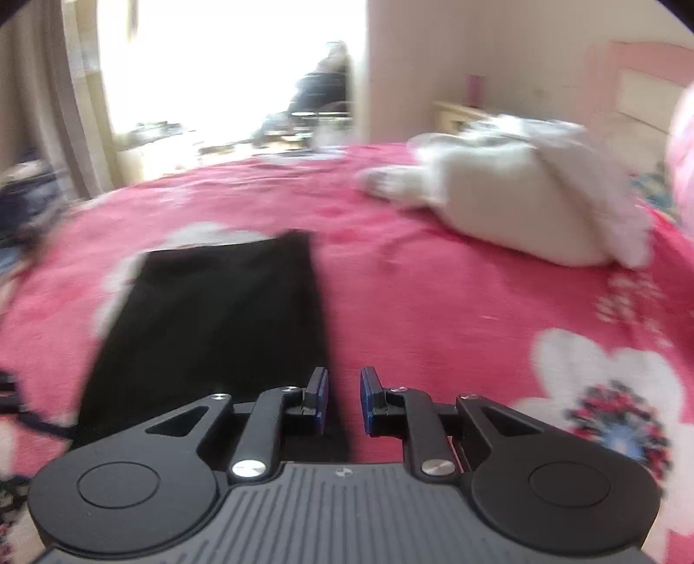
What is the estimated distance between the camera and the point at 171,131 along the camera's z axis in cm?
173.7

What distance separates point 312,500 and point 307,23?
2.729 metres

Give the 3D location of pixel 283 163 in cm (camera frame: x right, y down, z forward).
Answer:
(-13.4, -29.3, 65.6)

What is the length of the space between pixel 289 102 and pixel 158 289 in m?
2.152

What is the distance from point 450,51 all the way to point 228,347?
1863 millimetres

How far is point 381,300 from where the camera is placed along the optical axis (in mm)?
307

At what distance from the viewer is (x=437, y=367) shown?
24.4cm

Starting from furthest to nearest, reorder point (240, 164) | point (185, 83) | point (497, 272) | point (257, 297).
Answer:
point (185, 83) → point (240, 164) → point (497, 272) → point (257, 297)

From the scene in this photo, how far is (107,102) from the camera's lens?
131.9cm

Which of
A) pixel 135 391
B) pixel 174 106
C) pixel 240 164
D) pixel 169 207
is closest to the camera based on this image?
pixel 135 391

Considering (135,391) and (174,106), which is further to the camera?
(174,106)

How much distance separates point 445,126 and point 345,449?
160.7 centimetres

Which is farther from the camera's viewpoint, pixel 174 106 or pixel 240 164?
pixel 174 106

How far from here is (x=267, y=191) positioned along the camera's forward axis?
1.793 ft

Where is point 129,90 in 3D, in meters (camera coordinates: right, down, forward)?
(-1.603, -1.547, 1.634)

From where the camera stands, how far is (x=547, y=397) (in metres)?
0.210

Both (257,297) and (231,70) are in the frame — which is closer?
(257,297)

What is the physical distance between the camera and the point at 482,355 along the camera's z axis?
0.820ft

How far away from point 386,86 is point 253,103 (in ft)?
4.150

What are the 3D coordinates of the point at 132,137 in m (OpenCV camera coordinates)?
(-1.418, -1.073, 1.626)

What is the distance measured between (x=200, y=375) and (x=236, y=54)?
271.3cm

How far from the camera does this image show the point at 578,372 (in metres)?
0.222

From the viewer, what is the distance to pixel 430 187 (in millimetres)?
429
